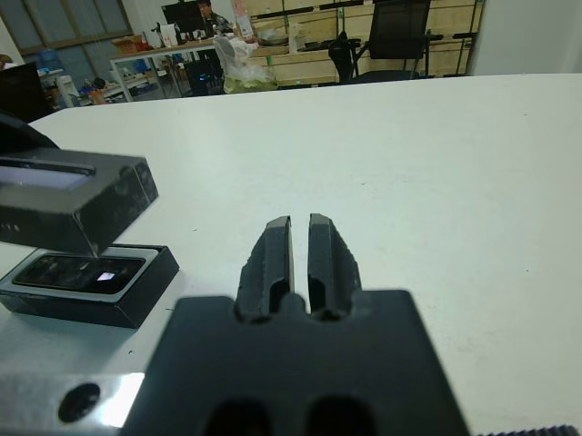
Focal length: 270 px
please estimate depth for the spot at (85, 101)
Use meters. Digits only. 3.321
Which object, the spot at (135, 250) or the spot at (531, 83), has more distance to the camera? spot at (531, 83)
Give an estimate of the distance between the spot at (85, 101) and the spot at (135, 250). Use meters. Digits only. 4.391
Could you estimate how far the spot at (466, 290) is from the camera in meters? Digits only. 0.148
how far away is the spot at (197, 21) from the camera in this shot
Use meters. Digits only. 3.138
